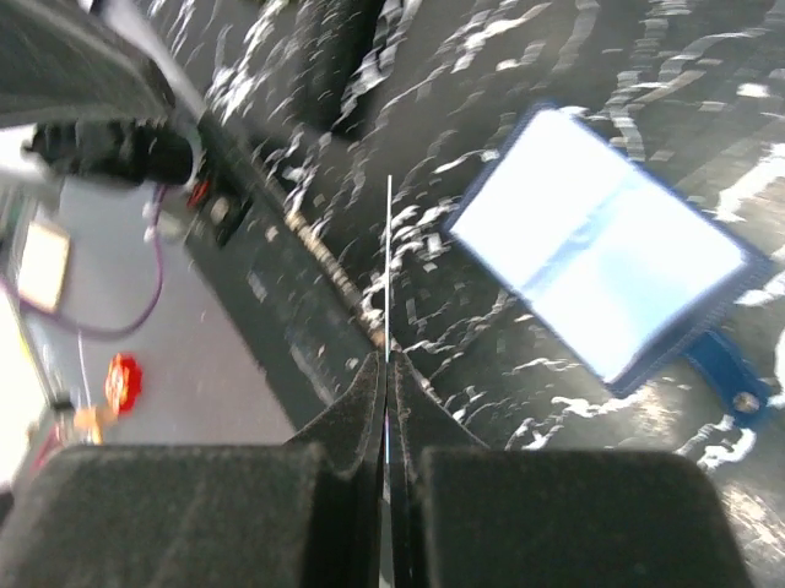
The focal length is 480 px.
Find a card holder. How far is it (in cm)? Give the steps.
Location: (628, 272)
Edge pixels: (504, 145), (700, 335)
Size in the image = sqrt((700 - 504)^2 + (335 - 145)^2) = 273 px
Real size: about 16.0 cm
Distance = focal length * real size / size in the image = 480 * 16.0 / 273 = 28.1 cm
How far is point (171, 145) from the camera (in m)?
0.461
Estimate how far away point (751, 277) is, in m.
0.237
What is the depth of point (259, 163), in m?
0.451
